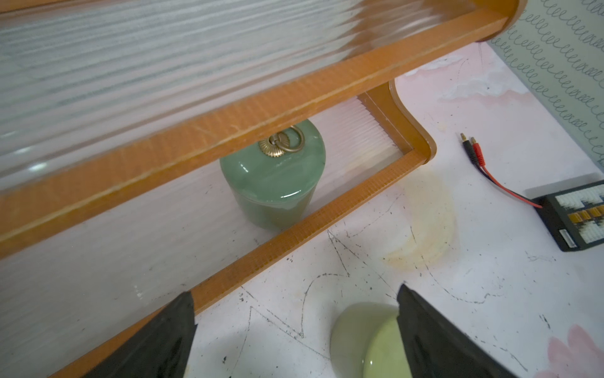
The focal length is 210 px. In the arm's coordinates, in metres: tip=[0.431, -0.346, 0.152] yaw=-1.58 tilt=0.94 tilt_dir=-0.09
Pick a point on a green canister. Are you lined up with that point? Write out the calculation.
Green canister: at (273, 172)
Going straight down, the gripper lands at: (283, 300)
Error right in the image ≈ -0.014 m
Error up in the image ≈ 0.074 m
Image right, in the arm's axes = (cos(yaw), sin(yaw)) = (cos(-1.58), sin(-1.58)) = (-0.009, -1.000)
Image up, in the arm's axes = (-sin(yaw), cos(yaw)) = (1.000, -0.009)
Move = error right * image right + error up * image up = -0.014 * (-0.009, -1.000) + 0.074 * (1.000, -0.009) = (0.074, 0.013) m
Goal = tip + move = (0.431, -0.346) + (0.074, 0.013) = (0.505, -0.333) m
Distance to move = sqrt(0.074^2 + 0.013^2) = 0.075 m
Lined up (within 0.02 m)? 0.075 >= 0.02, so no
